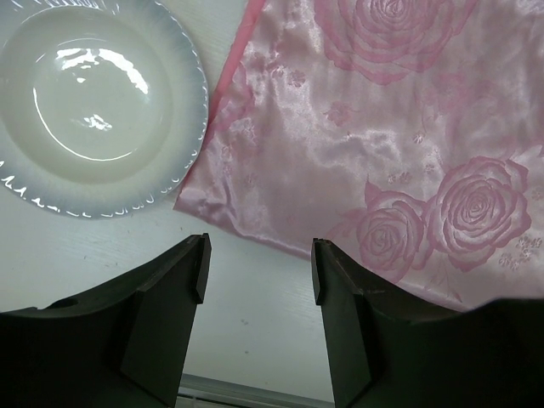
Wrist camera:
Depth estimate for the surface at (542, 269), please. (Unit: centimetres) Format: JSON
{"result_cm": 41.7}
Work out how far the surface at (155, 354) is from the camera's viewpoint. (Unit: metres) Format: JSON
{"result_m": 0.092}
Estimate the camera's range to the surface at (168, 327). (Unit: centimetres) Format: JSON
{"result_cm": 10.4}
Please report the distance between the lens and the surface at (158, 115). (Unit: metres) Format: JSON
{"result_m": 0.319}
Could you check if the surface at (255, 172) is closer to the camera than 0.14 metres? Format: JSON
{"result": false}
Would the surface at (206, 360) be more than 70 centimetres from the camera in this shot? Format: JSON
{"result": false}
